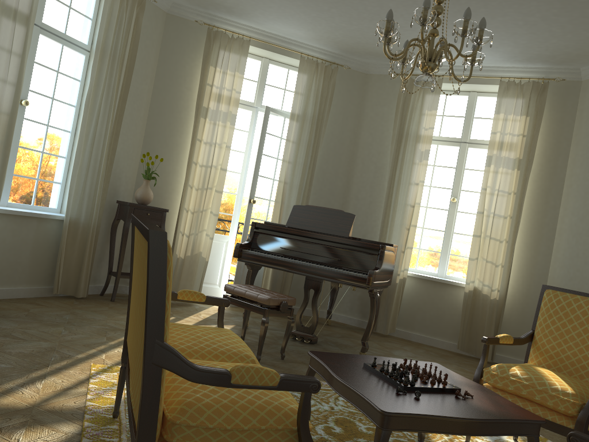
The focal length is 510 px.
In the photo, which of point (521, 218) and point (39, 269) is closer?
point (39, 269)

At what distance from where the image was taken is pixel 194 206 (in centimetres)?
627

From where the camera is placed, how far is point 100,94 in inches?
212

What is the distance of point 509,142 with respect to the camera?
6.17 metres

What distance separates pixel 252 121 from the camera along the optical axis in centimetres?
700

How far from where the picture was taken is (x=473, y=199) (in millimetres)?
6756

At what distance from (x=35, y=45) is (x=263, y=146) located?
9.32 ft

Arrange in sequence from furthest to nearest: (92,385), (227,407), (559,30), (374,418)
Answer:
1. (559,30)
2. (92,385)
3. (374,418)
4. (227,407)

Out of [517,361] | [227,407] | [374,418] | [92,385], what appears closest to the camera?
[227,407]

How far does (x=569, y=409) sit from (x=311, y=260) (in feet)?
9.33

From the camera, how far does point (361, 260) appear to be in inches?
196

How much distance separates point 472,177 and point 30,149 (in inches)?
209

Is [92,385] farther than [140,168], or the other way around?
[140,168]

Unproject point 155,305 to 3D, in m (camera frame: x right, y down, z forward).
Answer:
(-0.41, 0.25, 1.48)

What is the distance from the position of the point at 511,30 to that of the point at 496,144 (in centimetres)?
143

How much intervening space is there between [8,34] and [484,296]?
222 inches

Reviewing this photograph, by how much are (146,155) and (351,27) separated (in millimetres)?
2810

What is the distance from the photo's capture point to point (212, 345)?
2.33 meters

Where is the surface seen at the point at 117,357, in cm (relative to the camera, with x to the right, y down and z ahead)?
(-130, 100, 374)

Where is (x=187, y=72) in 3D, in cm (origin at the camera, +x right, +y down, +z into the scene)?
(-134, -186, 639)

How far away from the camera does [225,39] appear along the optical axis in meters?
6.34

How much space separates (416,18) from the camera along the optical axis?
279 centimetres

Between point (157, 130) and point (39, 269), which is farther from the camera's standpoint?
point (157, 130)
